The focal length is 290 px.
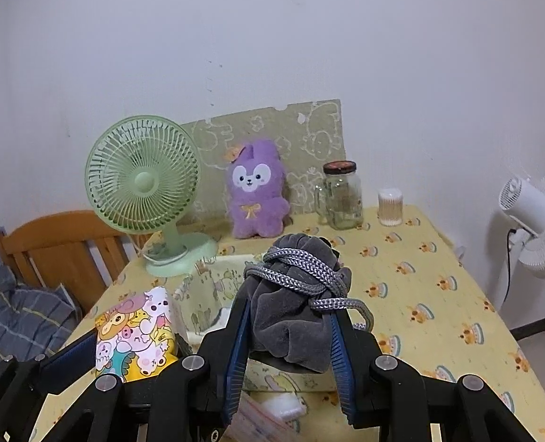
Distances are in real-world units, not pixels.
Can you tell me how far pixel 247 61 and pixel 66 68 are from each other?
0.579 m

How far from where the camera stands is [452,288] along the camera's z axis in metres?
0.378

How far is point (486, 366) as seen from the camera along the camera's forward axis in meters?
0.238

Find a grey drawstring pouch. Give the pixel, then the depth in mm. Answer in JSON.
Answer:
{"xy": [296, 303], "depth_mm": 110}

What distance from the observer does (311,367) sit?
0.333ft

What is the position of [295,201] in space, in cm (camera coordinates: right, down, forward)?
(5.8, -5.1, 74.2)

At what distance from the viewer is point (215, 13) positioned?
56.8 cm

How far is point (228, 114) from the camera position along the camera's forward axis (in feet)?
2.203

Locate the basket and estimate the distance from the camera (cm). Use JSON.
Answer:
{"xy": [206, 293], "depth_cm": 39.6}

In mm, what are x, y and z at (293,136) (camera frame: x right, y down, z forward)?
(49, -203, 679)

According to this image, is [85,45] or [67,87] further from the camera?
[67,87]

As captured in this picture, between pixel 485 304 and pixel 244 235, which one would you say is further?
pixel 244 235

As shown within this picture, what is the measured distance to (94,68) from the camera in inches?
24.99

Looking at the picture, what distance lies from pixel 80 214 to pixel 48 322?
0.399m

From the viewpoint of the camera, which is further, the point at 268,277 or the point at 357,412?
the point at 268,277

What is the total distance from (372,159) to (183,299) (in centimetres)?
55.0

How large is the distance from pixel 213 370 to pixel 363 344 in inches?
1.91

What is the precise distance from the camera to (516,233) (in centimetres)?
53.9

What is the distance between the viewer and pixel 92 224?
801 millimetres
